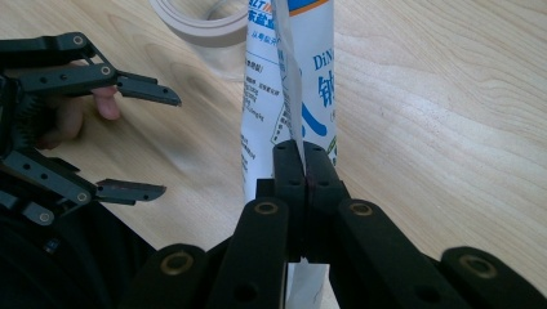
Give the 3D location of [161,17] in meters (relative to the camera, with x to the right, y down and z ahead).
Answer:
(-0.062, -0.076, 0.155)

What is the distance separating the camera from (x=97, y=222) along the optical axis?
30.1cm

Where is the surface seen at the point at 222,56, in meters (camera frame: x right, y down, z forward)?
(-0.033, -0.065, 0.184)

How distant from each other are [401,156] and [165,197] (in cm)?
20.7

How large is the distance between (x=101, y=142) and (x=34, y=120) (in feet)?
0.265

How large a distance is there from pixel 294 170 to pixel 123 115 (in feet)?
0.719

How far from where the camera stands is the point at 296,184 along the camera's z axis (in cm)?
8.3

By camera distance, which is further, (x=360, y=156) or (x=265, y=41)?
(x=360, y=156)

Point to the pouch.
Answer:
(290,83)

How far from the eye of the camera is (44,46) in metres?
0.163

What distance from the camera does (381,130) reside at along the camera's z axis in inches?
9.29

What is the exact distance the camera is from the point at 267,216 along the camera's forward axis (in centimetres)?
7.0

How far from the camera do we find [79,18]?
0.839ft

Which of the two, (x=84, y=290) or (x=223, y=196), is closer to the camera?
(x=223, y=196)

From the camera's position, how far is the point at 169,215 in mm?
248

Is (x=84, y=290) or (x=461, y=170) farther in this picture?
(x=84, y=290)

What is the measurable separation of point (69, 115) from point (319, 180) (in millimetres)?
216

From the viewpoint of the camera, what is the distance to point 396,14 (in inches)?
9.29
